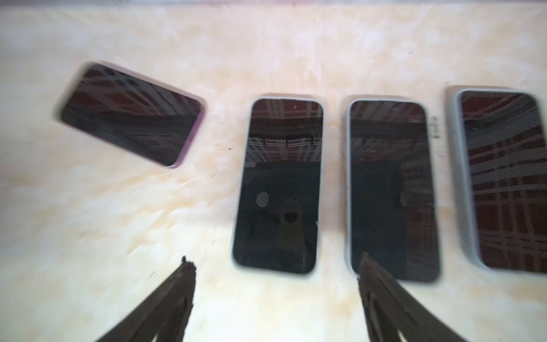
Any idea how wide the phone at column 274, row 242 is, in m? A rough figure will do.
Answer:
0.07 meters
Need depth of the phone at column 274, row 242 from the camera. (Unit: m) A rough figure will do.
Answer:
0.16 meters
